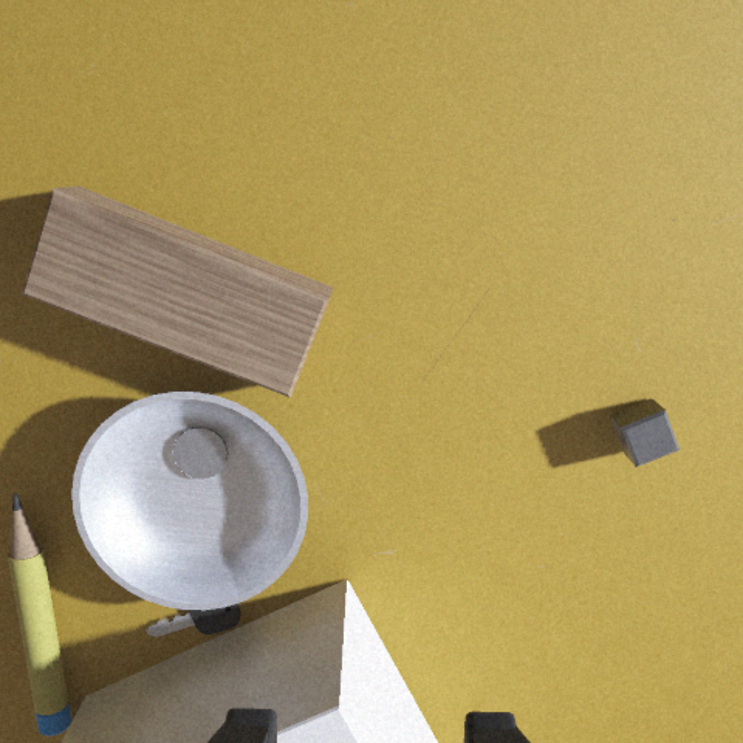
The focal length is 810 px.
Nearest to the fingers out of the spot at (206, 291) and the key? spot at (206, 291)
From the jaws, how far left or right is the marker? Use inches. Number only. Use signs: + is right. -5.6
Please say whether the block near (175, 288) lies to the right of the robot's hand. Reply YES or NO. NO.
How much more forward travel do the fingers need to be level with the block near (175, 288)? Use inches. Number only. 6.7
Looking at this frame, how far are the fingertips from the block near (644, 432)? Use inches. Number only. 8.3
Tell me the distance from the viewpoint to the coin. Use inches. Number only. 13.0
